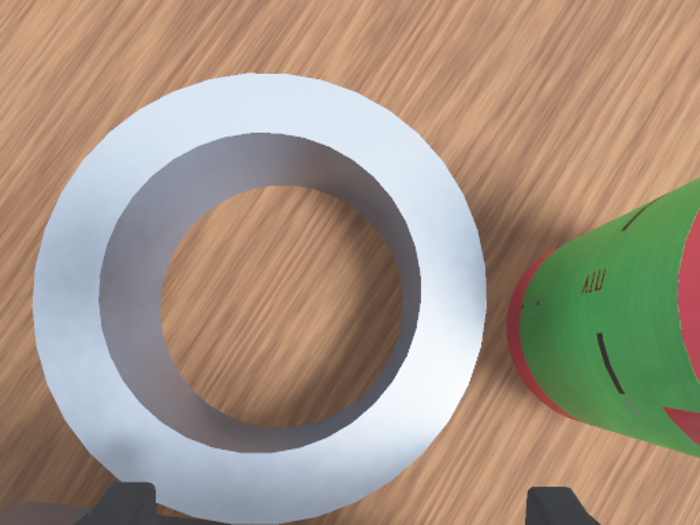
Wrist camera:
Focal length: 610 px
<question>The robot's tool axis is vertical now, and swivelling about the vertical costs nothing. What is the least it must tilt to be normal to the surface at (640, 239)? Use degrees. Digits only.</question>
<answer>90</answer>
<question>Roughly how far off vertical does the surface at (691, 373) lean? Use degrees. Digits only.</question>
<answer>1</answer>
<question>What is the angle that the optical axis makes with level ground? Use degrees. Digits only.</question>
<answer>82</answer>
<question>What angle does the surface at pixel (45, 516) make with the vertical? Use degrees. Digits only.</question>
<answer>0</answer>
